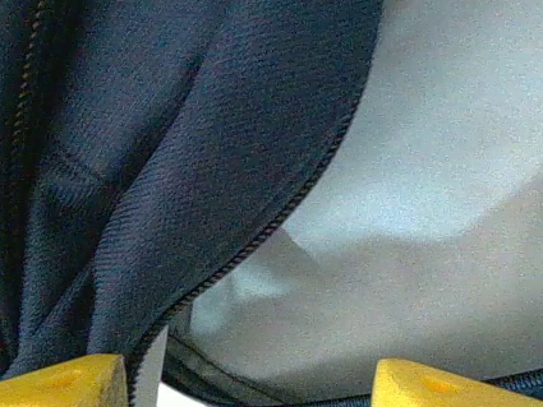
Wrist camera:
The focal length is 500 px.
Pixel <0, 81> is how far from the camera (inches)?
4 inches

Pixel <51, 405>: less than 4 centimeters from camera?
no

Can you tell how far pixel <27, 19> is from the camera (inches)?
4 inches

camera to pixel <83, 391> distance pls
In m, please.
0.07 meters

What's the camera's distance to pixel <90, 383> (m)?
0.08 meters

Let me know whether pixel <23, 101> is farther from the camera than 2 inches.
yes

